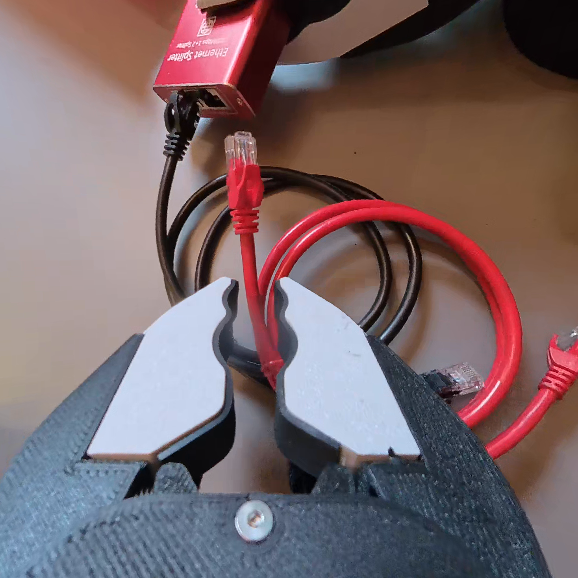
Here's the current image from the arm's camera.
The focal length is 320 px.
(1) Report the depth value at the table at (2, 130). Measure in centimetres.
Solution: Estimated at 19.2cm.
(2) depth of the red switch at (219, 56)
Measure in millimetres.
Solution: It's 141mm away.
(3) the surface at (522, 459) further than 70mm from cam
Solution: Yes.
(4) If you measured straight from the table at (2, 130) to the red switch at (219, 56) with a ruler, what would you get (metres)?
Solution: Close to 0.165m.
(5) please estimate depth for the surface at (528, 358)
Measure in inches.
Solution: 6.3in or so.
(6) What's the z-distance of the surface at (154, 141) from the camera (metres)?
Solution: That's 0.188m.
